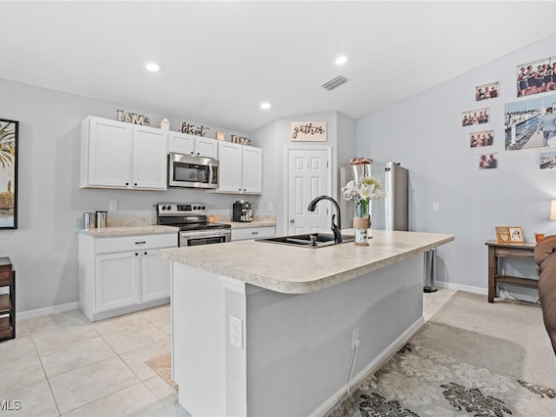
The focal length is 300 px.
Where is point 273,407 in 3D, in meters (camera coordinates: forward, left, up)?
(1.39, 0.02, -0.93)

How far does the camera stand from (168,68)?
3.03m

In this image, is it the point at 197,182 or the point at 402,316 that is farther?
the point at 197,182

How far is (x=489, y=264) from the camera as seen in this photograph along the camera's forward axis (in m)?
3.78

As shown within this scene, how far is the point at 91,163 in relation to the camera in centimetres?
310

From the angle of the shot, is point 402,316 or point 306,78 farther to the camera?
point 306,78

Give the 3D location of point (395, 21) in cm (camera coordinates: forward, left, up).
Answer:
(289, -112, 179)

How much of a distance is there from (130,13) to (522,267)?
5.02 meters

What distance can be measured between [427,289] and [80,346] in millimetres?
4135

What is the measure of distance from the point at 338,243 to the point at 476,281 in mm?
3257

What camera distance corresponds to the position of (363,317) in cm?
200

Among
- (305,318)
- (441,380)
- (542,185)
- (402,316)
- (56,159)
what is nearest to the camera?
(305,318)

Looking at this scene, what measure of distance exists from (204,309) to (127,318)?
6.69ft

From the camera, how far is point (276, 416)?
1.40 meters

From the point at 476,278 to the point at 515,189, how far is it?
50.1 inches

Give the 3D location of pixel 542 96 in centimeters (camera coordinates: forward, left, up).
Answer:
(376, -322, 137)

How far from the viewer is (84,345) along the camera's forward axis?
2434 mm

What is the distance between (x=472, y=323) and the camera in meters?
3.08

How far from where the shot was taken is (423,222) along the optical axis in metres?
4.61

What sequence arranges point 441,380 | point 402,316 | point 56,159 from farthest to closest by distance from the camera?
point 56,159 > point 402,316 > point 441,380

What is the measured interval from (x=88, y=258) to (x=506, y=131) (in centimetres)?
522

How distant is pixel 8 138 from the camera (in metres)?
2.84

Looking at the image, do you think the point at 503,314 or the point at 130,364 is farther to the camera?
the point at 503,314
